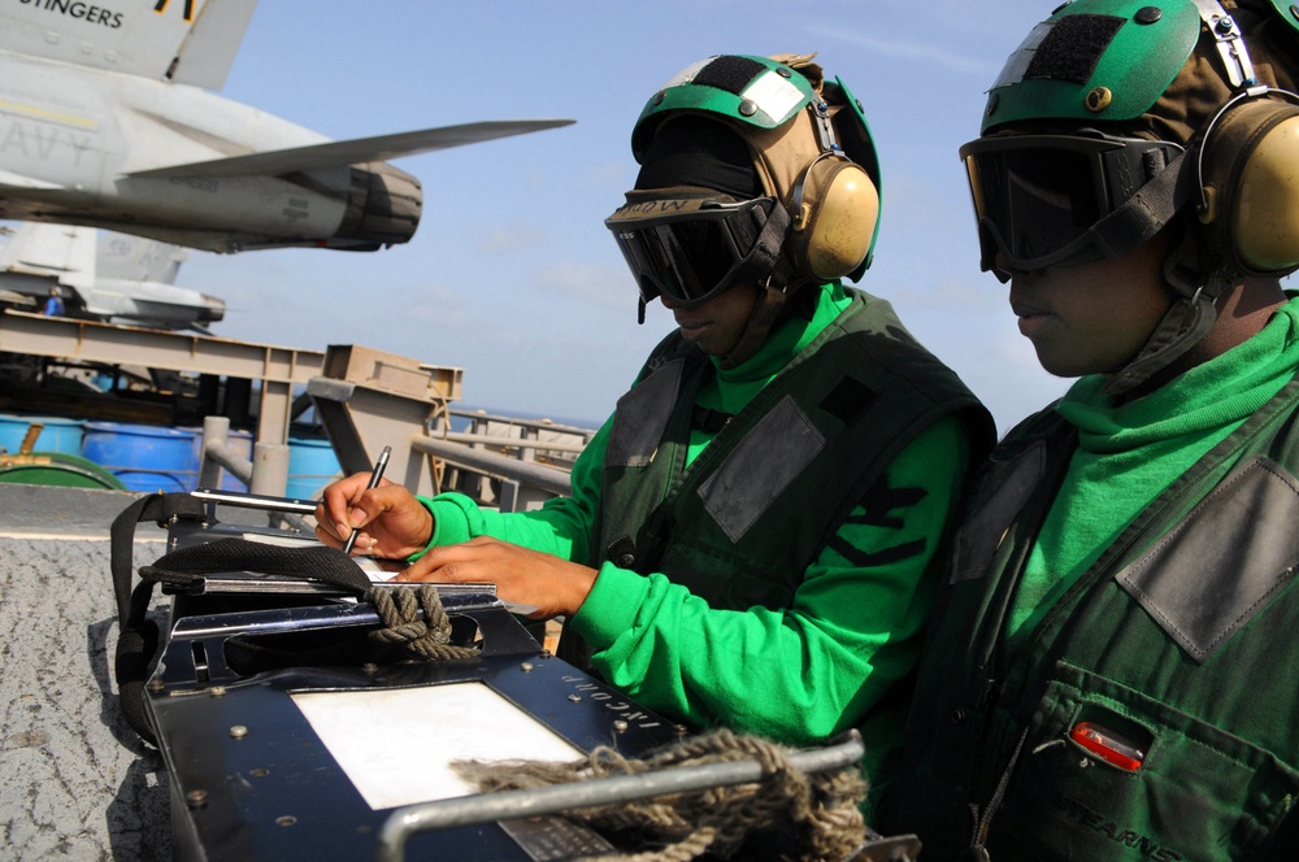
Prompt: Let's figure out how wide the ear protection cup at column 832, row 217 is.
Response: 0.09 metres

Prompt: Compute the depth of the braided rope at column 411, row 623 in camera coordinates.
Response: 1.06 metres

Prompt: Quick check: how far is the sailor wearing green helmet at column 739, row 439 from the braided rope at column 411, row 623?
Response: 0.49 metres

